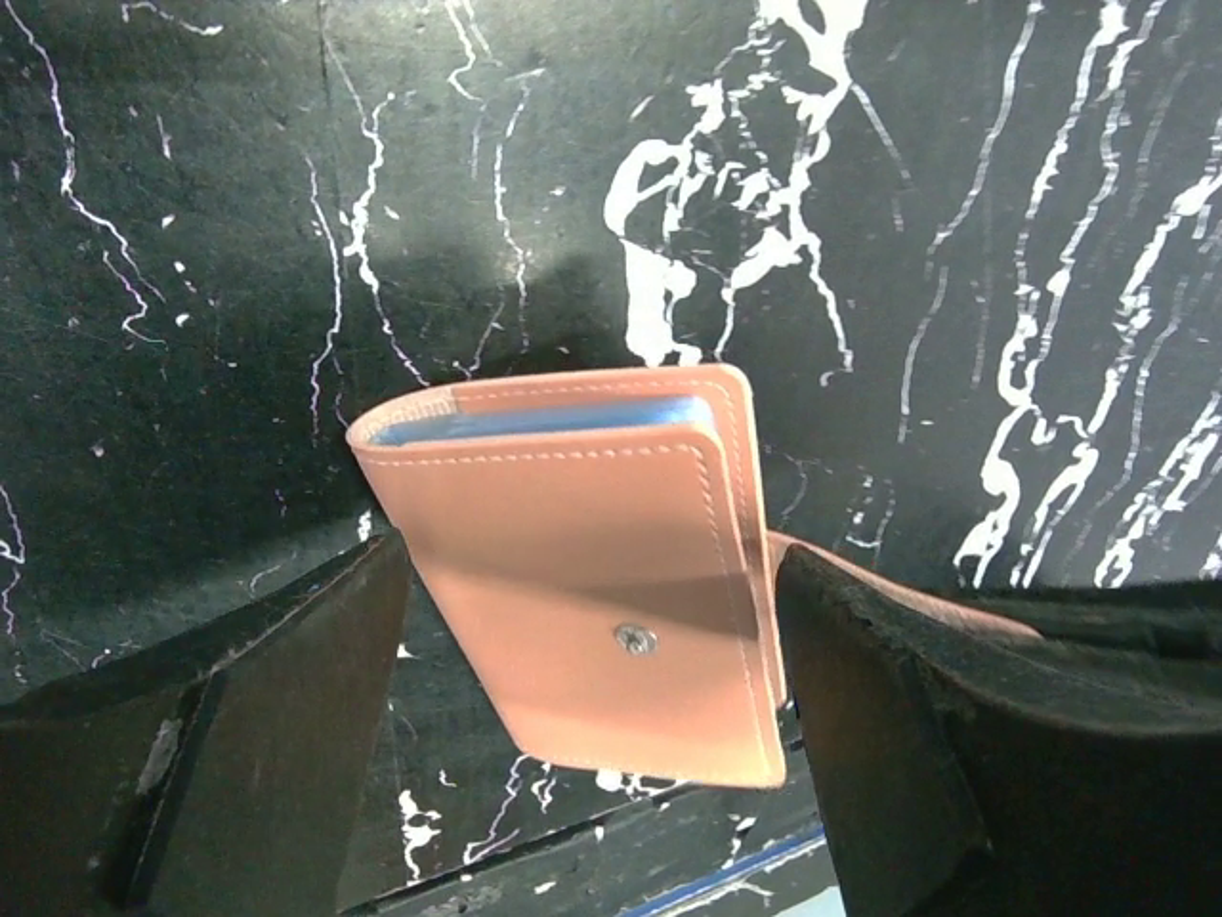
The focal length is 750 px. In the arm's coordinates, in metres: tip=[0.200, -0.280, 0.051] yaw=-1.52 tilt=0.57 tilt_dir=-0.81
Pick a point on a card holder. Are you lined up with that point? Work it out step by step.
Card holder: pixel (592, 562)
Going straight down, the gripper lands at: (588, 558)
Offset right in the image ≈ -0.002 m
Offset up in the image ≈ 0.003 m
Image right, in the arm's axes = (cos(yaw), sin(yaw)) = (cos(-1.52), sin(-1.52)) = (0.051, -0.999)
Image up, in the arm's axes = (-sin(yaw), cos(yaw)) = (0.999, 0.051)
Move = offset right × image right + offset up × image up = -0.002 × (0.051, -0.999) + 0.003 × (0.999, 0.051) = (0.003, 0.002) m
New position = tip + move = (0.200, -0.280) + (0.003, 0.002) = (0.203, -0.278) m
Length of the move = √(0.003² + 0.002²) = 0.004 m
Lined up (within 0.02 m)? 0.004 < 0.02, so yes
